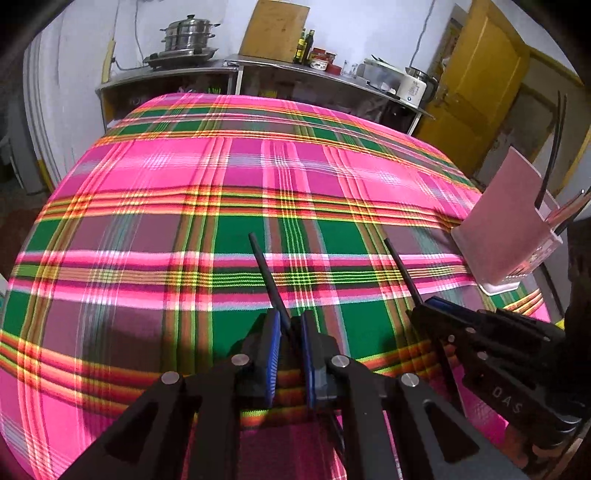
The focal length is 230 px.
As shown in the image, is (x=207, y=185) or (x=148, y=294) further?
(x=207, y=185)

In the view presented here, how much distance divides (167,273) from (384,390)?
131 millimetres

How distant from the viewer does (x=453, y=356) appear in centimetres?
13.4

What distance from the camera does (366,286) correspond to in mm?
156

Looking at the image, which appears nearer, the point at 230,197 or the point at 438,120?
the point at 230,197

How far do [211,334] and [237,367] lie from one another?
0.150 ft

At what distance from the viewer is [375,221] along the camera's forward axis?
20.2cm

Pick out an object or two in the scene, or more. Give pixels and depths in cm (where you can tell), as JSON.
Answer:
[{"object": "tabletop", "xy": [184, 206], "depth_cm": 16.0}, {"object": "black chopstick", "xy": [267, 275], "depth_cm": 14.4}, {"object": "holder", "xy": [506, 229]}, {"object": "steel pot", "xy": [188, 35]}]

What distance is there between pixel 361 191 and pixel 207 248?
16.5 centimetres

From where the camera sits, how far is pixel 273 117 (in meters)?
0.31

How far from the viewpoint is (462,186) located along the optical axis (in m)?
0.36

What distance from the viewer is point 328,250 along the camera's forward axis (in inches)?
6.57

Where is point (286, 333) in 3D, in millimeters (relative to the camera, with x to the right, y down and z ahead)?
(-4, 43, 125)

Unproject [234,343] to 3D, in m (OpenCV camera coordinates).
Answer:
(-0.032, 0.046, 0.114)

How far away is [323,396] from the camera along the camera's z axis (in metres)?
0.07

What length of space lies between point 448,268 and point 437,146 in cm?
161.1

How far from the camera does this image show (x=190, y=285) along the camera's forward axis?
126 millimetres

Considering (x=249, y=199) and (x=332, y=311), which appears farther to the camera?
(x=249, y=199)
